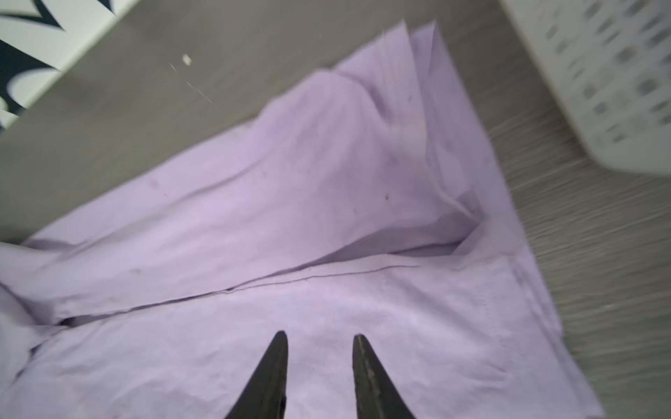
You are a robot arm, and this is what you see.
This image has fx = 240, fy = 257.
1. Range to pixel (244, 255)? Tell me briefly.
Approximately 19.7cm.
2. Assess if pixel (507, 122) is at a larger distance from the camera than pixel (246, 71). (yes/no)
No.
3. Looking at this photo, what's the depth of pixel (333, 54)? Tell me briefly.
Roughly 18.1cm from the viewpoint.
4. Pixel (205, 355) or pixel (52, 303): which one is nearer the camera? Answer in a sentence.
That's pixel (205, 355).
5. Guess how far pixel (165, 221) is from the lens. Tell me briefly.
Estimated at 22.7cm.
